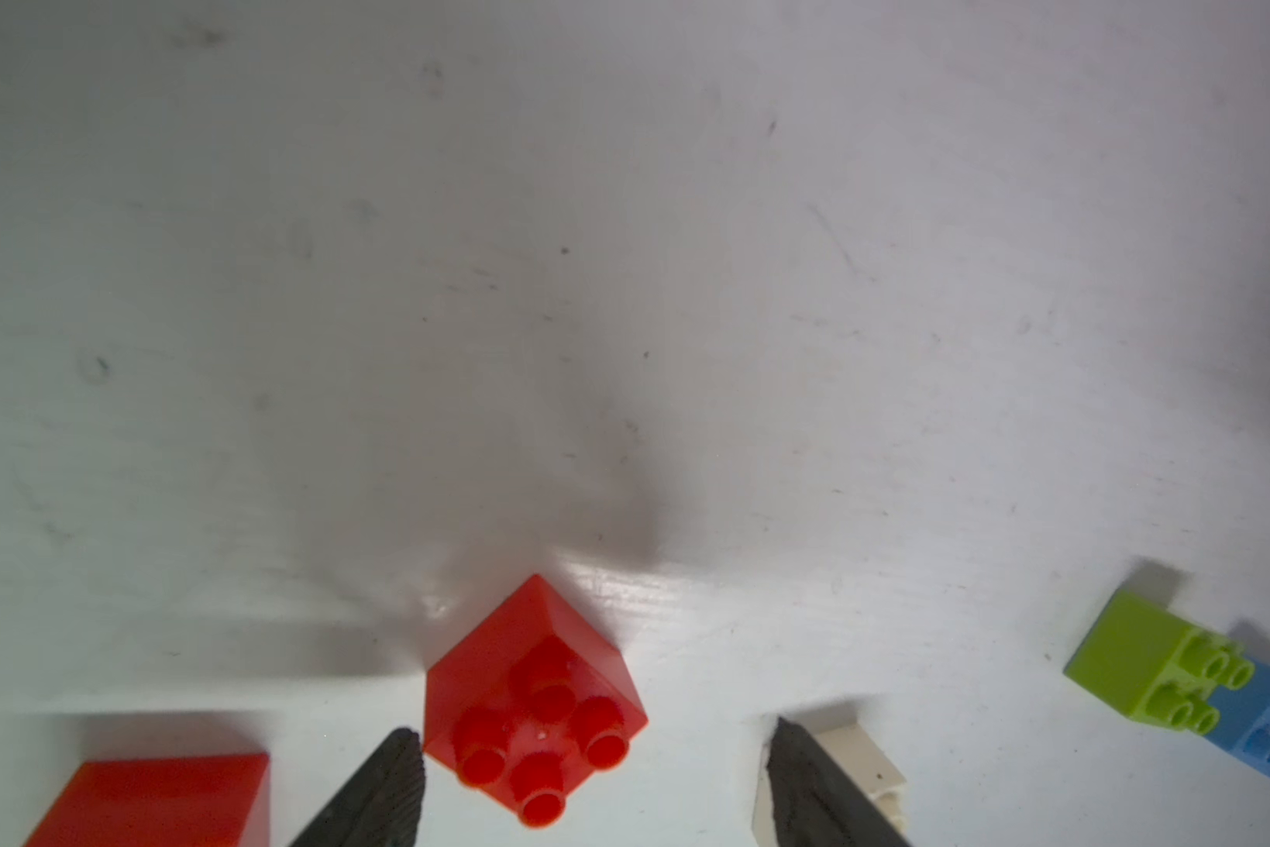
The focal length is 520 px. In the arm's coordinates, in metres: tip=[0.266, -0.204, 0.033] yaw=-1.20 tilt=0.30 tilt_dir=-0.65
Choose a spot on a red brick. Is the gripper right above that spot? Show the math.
Red brick: at (532, 709)
Where the gripper would land: (595, 735)
Offset right in the picture ≈ -0.011 m
Offset up in the picture ≈ 0.008 m
Picture right, in the arm's axes = (cos(yaw), sin(yaw)) = (cos(-1.20), sin(-1.20)) = (0.362, -0.932)
Picture up, in the arm's axes = (-sin(yaw), cos(yaw)) = (0.932, 0.362)
Move = offset right × picture right + offset up × picture up = -0.011 × (0.362, -0.932) + 0.008 × (0.932, 0.362) = (0.003, 0.013) m
Target = tip + move = (0.266, -0.204) + (0.003, 0.013) = (0.269, -0.191) m
Distance to move = √(0.003² + 0.013²) = 0.013 m
Lined up (within 0.02 m)? 0.013 < 0.02, so yes
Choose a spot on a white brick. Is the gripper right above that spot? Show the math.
White brick: at (871, 764)
Where the gripper would land: (595, 735)
Offset right in the picture ≈ 0.081 m
Offset up in the picture ≈ -0.041 m
Picture right, in the arm's axes = (cos(yaw), sin(yaw)) = (cos(-1.20), sin(-1.20)) = (0.362, -0.932)
Picture up, in the arm's axes = (-sin(yaw), cos(yaw)) = (0.932, 0.362)
Move = offset right × picture right + offset up × picture up = 0.081 × (0.362, -0.932) + (-0.041) × (0.932, 0.362) = (-0.009, -0.090) m
Target = tip + move = (0.266, -0.204) + (-0.009, -0.090) = (0.257, -0.294) m
Distance to move = √((-0.009)² + (-0.090)²) = 0.090 m
Lined up (within 0.02 m)? 0.090 ≥ 0.02, so no
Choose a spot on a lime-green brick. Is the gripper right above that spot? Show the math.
Lime-green brick: at (1144, 661)
Where the gripper would land: (595, 735)
Offset right in the picture ≈ 0.168 m
Offset up in the picture ≈ -0.023 m (measured in the arm's xy plane; from this camera angle, the point appears above the landing spot)
Picture right, in the arm's axes = (cos(yaw), sin(yaw)) = (cos(-1.20), sin(-1.20)) = (0.362, -0.932)
Picture up, in the arm's axes = (-sin(yaw), cos(yaw)) = (0.932, 0.362)
Move = offset right × picture right + offset up × picture up = 0.168 × (0.362, -0.932) + (-0.023) × (0.932, 0.362) = (0.039, -0.165) m
Target = tip + move = (0.266, -0.204) + (0.039, -0.165) = (0.305, -0.369) m
Distance to move = √(0.039² + (-0.165)²) = 0.170 m
Lined up (within 0.02 m)? 0.170 ≥ 0.02, so no
